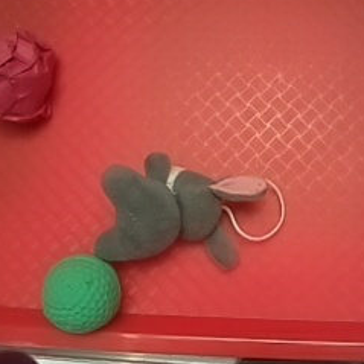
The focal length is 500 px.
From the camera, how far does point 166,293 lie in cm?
28.1

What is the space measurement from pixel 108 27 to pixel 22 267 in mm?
149

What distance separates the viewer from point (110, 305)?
0.266 meters

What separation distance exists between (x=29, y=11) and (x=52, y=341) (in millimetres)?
195

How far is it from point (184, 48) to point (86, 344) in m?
0.177

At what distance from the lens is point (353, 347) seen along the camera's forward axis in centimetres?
25.4

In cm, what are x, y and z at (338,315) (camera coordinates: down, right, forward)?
(7.4, 8.6, 26.9)

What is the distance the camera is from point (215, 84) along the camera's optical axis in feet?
0.966

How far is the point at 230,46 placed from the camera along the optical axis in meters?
0.297

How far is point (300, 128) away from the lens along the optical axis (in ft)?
0.938

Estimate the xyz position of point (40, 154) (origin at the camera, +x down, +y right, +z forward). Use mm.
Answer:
(-16, -83, 300)

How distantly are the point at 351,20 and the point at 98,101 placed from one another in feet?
0.513

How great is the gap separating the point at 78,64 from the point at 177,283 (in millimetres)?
141

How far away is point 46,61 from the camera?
0.290m

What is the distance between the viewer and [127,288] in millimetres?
284

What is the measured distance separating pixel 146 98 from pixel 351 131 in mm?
120

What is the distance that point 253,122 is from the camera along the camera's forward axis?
289 mm

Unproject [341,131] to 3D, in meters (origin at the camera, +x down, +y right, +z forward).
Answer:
(-0.029, 0.091, 0.283)
